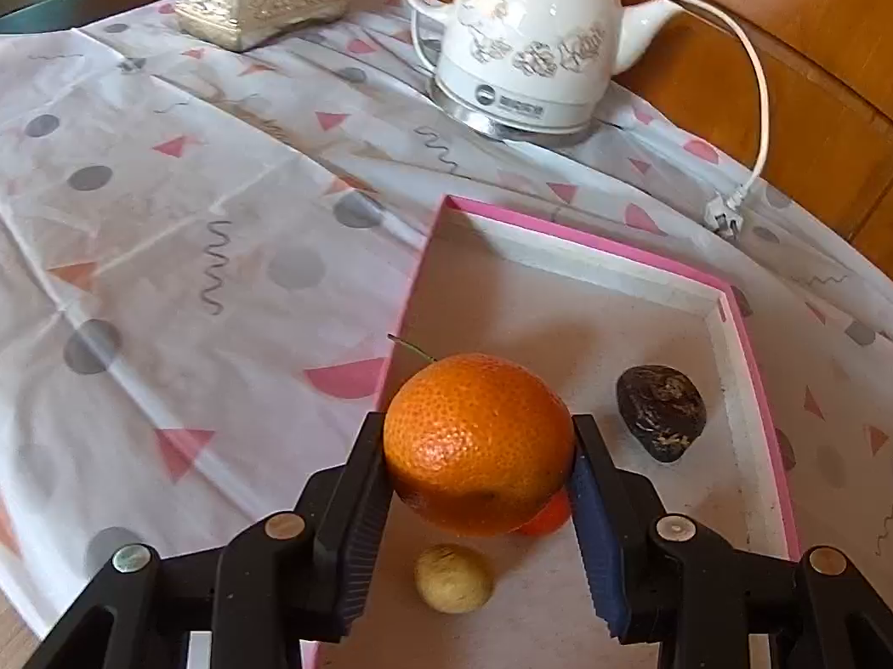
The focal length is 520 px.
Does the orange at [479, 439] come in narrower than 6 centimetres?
yes
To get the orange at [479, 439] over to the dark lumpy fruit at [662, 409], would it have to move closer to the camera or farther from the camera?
farther
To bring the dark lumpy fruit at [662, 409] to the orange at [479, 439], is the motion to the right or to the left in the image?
left
